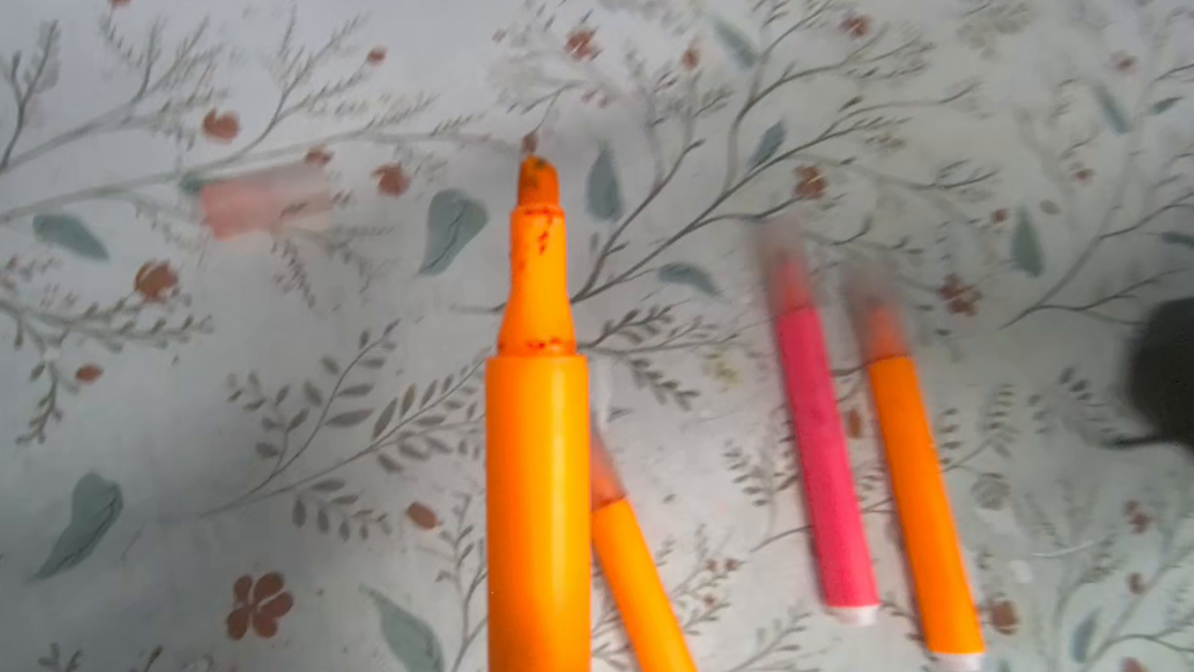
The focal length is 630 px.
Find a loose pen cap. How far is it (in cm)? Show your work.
Location: (265, 203)
Endpoints: (203, 220), (329, 189)
Size in pixels = sqrt((329 - 203)^2 + (220 - 189)^2) = 130 px
Real size: about 3.8 cm
Depth = focal length * real size / size in pixels = 630 * 3.8 / 130 = 18.4 cm
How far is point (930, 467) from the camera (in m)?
0.21
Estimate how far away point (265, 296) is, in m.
0.19
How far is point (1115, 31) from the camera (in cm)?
33.3
